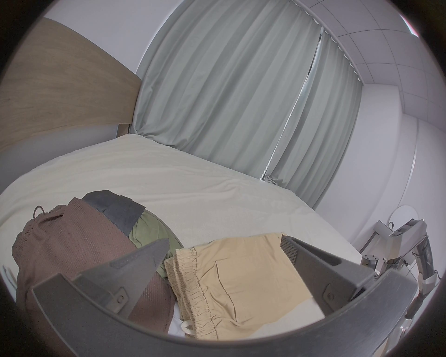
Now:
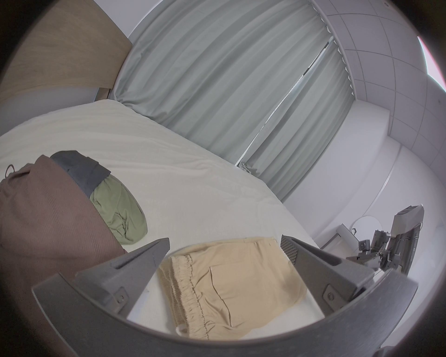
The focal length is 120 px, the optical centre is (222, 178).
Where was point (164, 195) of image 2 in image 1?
[199, 223]
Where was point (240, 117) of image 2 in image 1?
[257, 131]
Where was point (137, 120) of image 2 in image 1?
[160, 150]
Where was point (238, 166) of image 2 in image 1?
[263, 179]
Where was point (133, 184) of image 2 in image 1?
[168, 216]
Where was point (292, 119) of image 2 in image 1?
[308, 121]
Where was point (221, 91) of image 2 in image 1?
[234, 109]
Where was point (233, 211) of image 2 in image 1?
[268, 230]
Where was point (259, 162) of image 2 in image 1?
[284, 171]
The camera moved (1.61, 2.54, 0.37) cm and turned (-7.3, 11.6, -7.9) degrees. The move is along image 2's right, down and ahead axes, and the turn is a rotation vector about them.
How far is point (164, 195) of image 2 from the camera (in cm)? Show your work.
Same point in image 1: (199, 223)
Lens distortion: small
Corrected for the turn = (199, 223) rotated by (7.3, -11.6, 7.9) degrees = (169, 203)
Disparity in y = 203 − 195 = 8 px, too small to triangulate
Depth ≈ 33.0 cm
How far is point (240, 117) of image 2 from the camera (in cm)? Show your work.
Same point in image 1: (257, 131)
Lens distortion: too large to triangulate
Depth ≈ 110.5 cm
